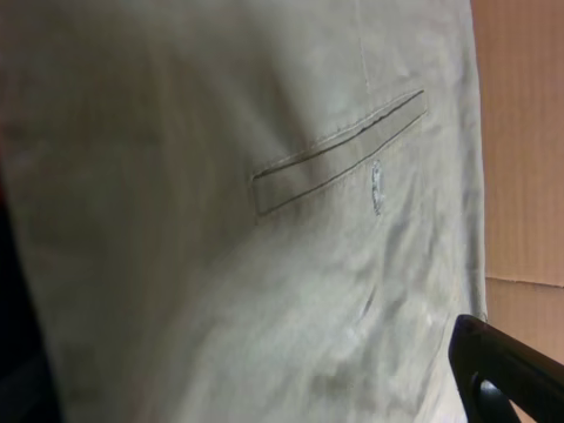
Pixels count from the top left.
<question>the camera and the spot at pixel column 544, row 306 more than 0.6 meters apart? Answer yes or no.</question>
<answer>no</answer>
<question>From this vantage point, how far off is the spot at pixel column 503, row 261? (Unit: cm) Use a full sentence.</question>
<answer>Measured from the camera, the spot at pixel column 503, row 261 is 32.4 centimeters away.</answer>
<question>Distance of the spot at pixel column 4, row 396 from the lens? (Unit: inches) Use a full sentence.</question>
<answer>Relative to the camera, the spot at pixel column 4, row 396 sits at a depth of 2.4 inches.</answer>
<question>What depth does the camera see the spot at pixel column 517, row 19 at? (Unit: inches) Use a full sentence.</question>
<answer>The distance between the lens and the spot at pixel column 517, row 19 is 10.5 inches.</answer>
